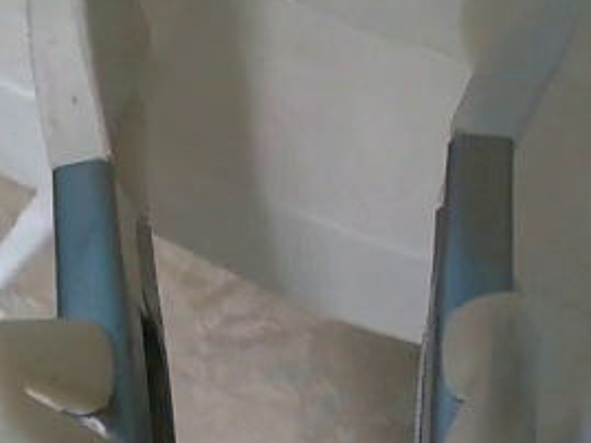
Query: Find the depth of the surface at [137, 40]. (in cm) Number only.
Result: 20.5
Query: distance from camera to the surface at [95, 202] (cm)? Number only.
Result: 9.3
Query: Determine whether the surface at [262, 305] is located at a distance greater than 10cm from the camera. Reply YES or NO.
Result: YES
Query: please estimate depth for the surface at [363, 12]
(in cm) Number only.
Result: 20.9
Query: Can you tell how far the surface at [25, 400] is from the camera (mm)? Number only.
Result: 76
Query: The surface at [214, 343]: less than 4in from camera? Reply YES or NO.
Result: NO
